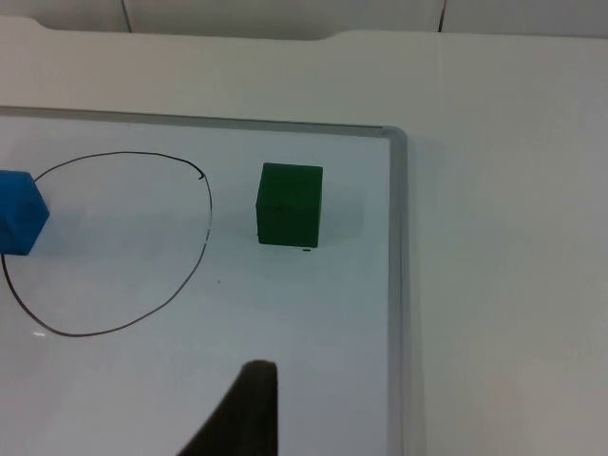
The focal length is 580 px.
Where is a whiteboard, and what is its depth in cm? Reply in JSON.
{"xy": [134, 389], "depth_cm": 40.5}
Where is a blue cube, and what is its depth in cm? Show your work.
Location: (24, 213)
Opposite edges: (24, 172), (24, 255)
Apparent size = 255 − 172 = 83 px
Physical size ≈ 6.9 cm
Depth = focal length × physical size / apparent size = 580 × 6.9 / 83 = 48.2 cm
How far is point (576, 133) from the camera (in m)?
0.592
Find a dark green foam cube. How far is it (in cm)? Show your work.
Location: (288, 206)
Opposite edges: (285, 244), (291, 164)
Apparent size = √((291 − 285)² + (244 − 164)²) = 80 px
Physical size ≈ 6.6 cm
Depth = focal length × physical size / apparent size = 580 × 6.6 / 80 = 47.9 cm
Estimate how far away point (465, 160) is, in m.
0.566
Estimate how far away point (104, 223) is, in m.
0.509
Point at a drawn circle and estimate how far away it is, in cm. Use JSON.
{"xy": [184, 189], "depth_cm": 53.7}
